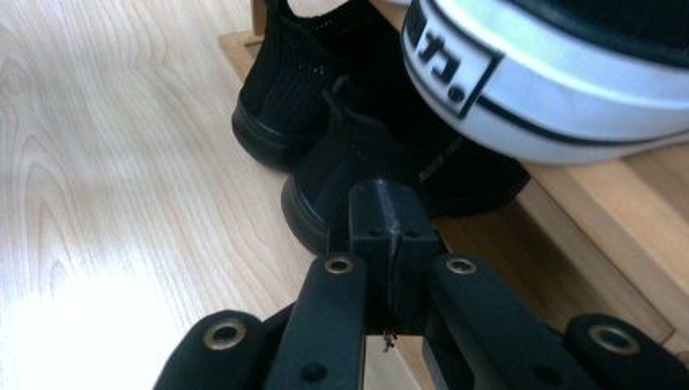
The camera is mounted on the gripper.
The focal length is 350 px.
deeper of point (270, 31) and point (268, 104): Point (268, 104)
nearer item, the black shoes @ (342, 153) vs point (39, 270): The black shoes @ (342, 153)
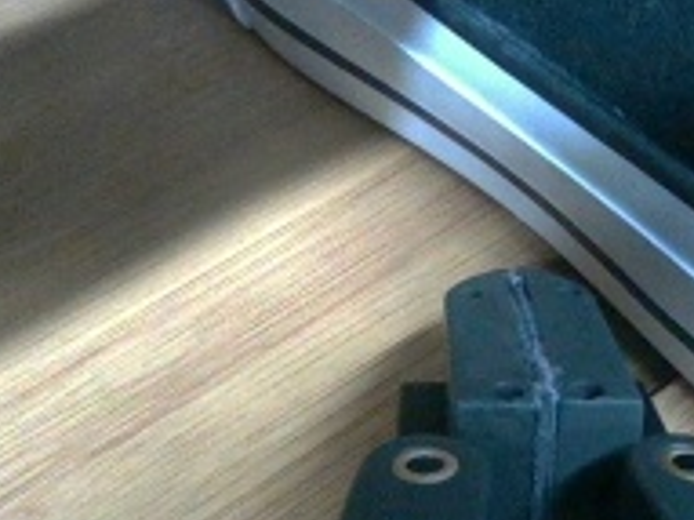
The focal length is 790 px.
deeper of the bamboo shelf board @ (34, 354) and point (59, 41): Point (59, 41)
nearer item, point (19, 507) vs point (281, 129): Point (19, 507)
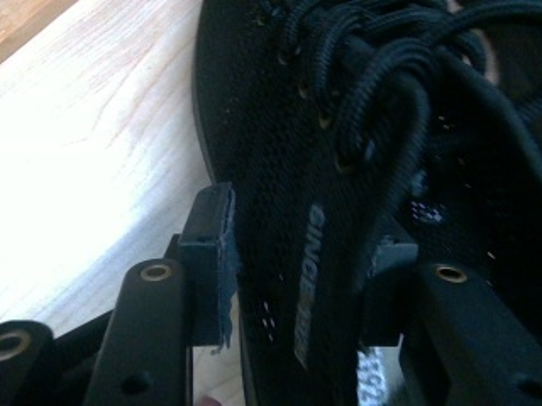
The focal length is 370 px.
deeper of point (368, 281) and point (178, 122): Point (178, 122)
